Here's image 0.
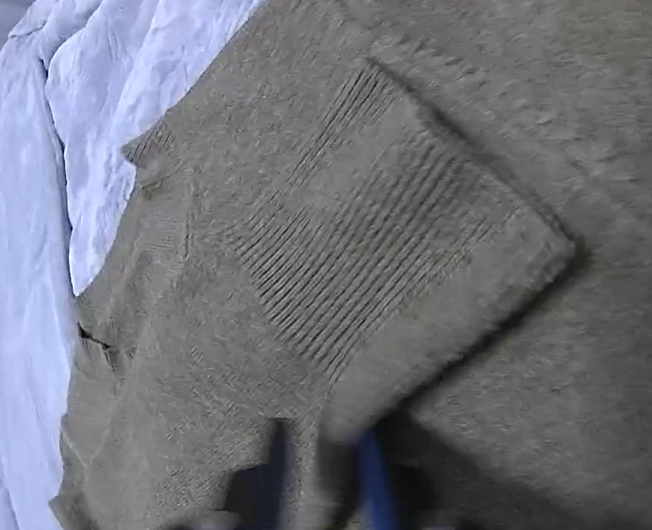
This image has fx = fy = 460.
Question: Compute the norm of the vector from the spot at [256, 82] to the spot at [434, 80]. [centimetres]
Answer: 6 centimeters

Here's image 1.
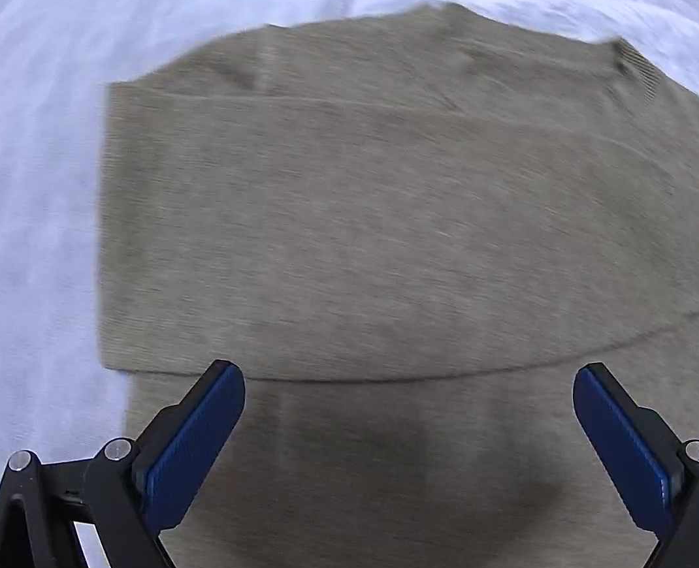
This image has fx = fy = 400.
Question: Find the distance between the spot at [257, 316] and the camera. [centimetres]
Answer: 17 centimeters

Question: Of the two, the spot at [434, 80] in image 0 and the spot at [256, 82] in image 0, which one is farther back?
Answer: The spot at [256, 82] in image 0

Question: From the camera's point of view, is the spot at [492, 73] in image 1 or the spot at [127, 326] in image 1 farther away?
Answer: The spot at [492, 73] in image 1

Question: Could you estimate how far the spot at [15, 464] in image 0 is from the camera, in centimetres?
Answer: 51 centimeters

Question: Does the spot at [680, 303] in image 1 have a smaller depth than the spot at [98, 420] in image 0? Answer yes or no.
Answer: Yes

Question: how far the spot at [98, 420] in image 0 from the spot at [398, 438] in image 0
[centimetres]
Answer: 22 centimeters

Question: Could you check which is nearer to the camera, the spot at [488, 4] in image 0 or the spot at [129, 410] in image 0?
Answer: The spot at [488, 4] in image 0

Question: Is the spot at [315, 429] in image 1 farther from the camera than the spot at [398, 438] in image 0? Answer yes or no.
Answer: Yes

